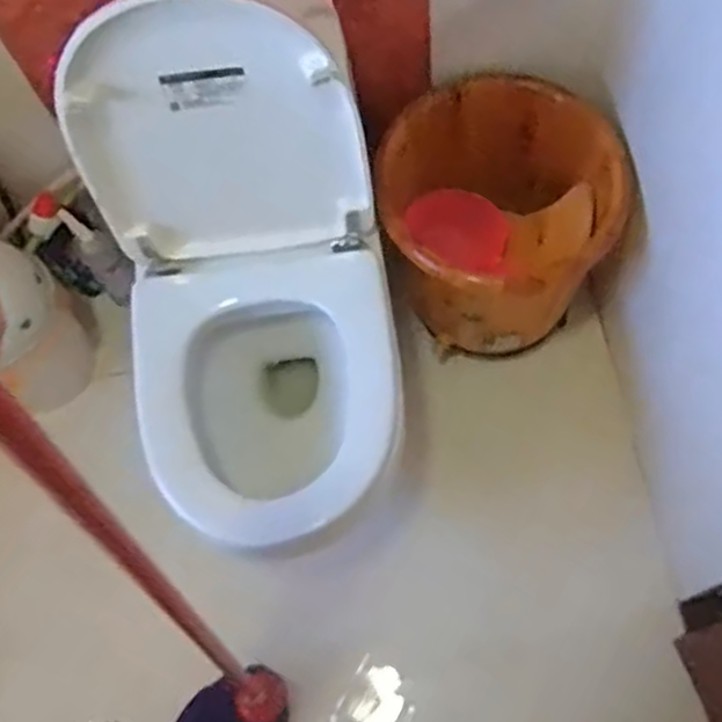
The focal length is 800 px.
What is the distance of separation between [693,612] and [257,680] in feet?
2.257

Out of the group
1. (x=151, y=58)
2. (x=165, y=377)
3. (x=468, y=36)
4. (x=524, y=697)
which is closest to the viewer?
(x=151, y=58)

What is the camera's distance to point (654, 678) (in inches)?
49.76

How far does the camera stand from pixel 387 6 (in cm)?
117.8

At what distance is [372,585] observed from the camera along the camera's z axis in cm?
147.7

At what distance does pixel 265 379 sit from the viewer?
51.29 inches

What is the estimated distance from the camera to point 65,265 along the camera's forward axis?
149.7cm

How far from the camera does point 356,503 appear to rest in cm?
104.6

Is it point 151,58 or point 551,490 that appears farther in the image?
point 551,490

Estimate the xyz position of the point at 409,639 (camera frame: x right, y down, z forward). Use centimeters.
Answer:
(9.6, 50.3, 145.5)

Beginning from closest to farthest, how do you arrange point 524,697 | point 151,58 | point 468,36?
point 151,58
point 468,36
point 524,697

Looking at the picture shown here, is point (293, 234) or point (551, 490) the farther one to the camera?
point (551, 490)

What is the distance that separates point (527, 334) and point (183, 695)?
800 millimetres

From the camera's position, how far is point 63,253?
4.854 feet

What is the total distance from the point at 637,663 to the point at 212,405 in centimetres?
81.1

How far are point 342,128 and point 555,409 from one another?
682 millimetres

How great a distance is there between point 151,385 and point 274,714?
55.5 cm

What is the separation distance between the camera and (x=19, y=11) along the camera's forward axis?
3.845 feet

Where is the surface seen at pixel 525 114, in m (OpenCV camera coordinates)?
(0.279, -0.412, 1.296)

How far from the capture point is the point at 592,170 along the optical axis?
1.289 m

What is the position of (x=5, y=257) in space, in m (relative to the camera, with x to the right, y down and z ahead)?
(-0.520, -0.155, 1.281)

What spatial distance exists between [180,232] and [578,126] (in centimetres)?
65.6

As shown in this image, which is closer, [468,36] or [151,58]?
[151,58]
